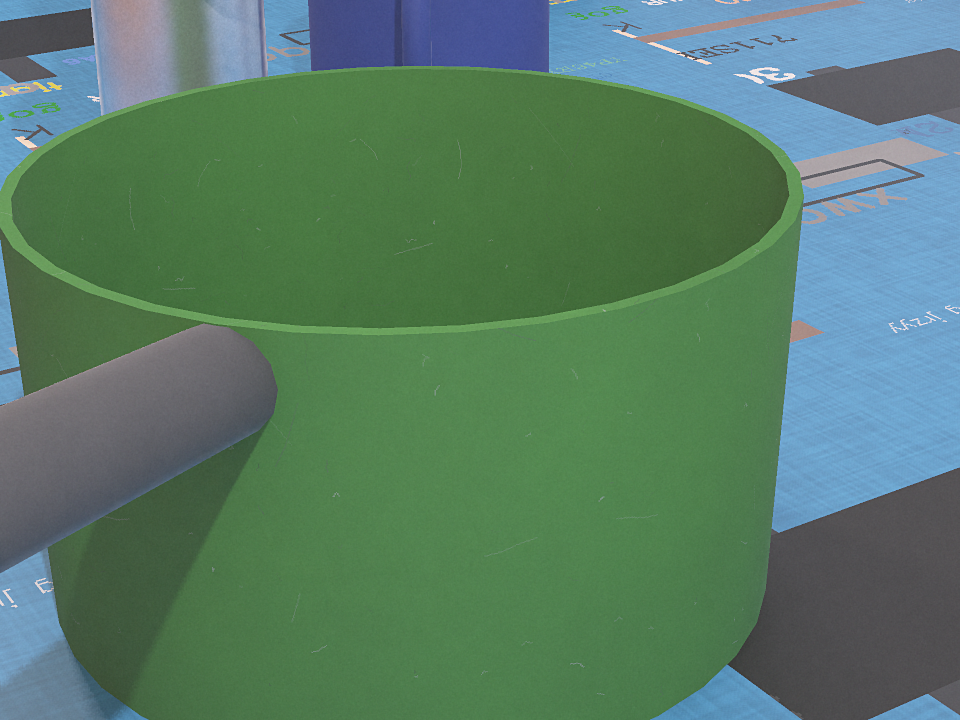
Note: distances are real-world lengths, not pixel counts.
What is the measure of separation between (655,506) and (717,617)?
42 mm

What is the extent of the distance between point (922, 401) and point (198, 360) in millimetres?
264

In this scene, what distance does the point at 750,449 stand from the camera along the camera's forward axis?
376 mm

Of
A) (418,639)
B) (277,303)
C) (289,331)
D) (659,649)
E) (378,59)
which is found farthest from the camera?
(378,59)

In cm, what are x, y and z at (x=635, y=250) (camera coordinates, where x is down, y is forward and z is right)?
(-2.8, 46.8, 3.9)

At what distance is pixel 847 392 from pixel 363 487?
221mm

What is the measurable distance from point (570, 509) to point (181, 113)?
16.6cm

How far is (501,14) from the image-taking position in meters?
0.672

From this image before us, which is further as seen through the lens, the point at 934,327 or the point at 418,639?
the point at 934,327

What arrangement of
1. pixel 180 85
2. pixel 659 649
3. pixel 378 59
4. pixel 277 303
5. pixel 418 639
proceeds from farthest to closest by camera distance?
pixel 378 59
pixel 180 85
pixel 277 303
pixel 659 649
pixel 418 639

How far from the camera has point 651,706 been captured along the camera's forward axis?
14.86 inches

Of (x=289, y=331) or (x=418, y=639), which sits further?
(x=418, y=639)

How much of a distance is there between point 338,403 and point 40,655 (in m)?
0.116

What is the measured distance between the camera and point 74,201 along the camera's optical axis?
42.9 cm

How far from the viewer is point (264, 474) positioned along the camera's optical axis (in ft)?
1.106

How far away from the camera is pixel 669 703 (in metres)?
0.381

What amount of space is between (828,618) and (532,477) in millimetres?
107

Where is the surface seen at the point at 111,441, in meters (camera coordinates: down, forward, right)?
(0.012, 0.278, -0.055)

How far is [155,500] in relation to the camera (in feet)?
1.151

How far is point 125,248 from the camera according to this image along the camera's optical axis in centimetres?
45.0

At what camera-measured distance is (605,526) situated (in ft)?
1.148

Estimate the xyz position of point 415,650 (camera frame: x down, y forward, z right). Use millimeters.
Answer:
(55, 350, -12)
